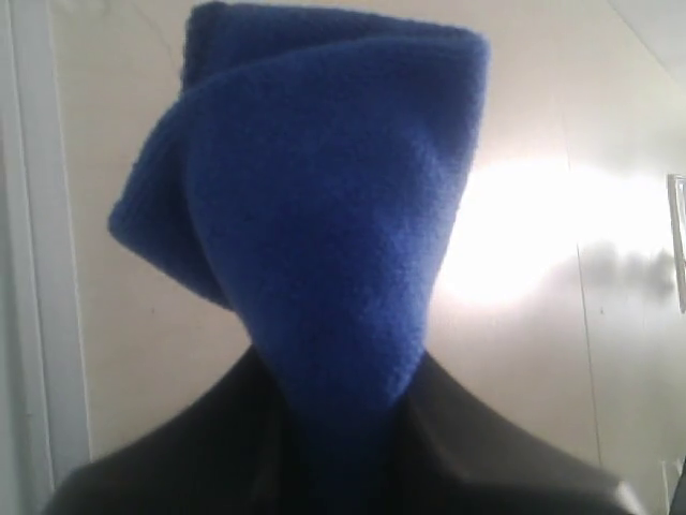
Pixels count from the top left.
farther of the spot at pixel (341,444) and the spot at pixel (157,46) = The spot at pixel (157,46)
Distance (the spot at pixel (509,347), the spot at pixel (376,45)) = 31.5 cm
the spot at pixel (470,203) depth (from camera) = 33.9 cm
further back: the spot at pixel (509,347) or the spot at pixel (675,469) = The spot at pixel (675,469)
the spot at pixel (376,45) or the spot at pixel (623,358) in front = The spot at pixel (376,45)
